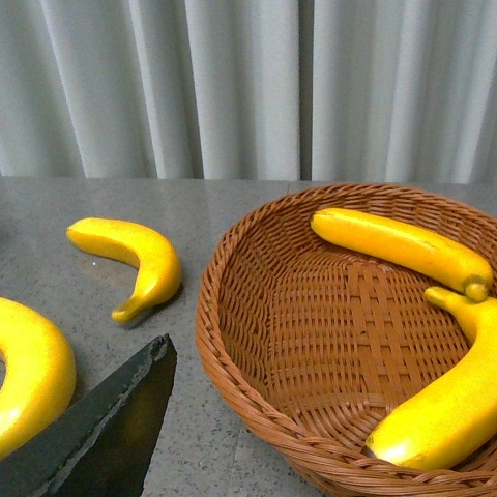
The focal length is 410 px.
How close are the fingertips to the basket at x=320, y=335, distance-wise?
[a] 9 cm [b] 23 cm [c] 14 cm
[b]
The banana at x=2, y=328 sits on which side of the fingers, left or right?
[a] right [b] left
[b]
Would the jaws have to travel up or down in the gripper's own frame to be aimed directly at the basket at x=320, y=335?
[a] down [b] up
[a]
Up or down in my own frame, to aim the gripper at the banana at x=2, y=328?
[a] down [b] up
[a]
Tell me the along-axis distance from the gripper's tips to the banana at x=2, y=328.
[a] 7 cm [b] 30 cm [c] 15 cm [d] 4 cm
[c]
